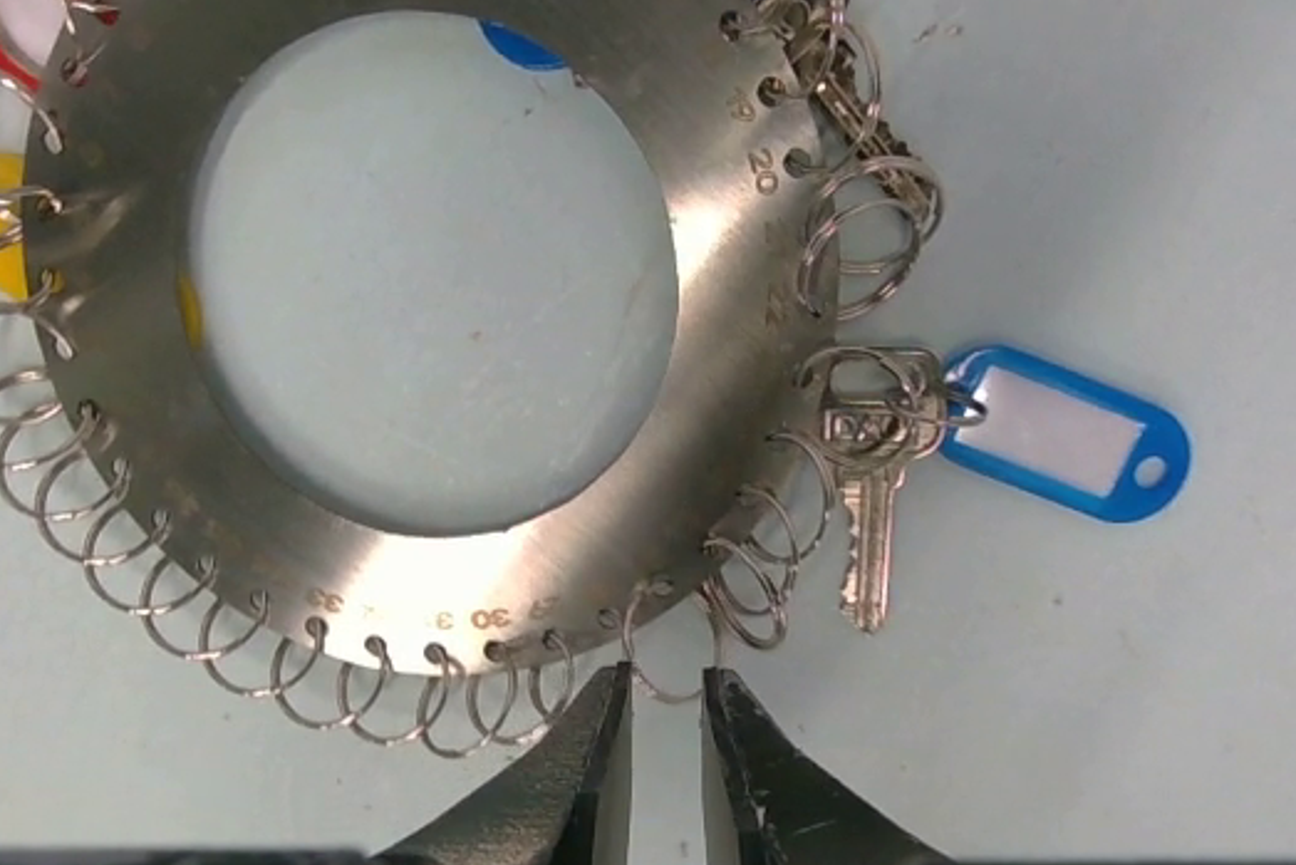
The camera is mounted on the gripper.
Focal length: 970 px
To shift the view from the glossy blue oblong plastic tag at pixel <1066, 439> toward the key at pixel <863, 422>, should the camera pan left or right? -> left
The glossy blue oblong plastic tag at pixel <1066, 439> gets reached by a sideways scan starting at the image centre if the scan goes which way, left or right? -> right
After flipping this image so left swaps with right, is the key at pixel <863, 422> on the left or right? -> left
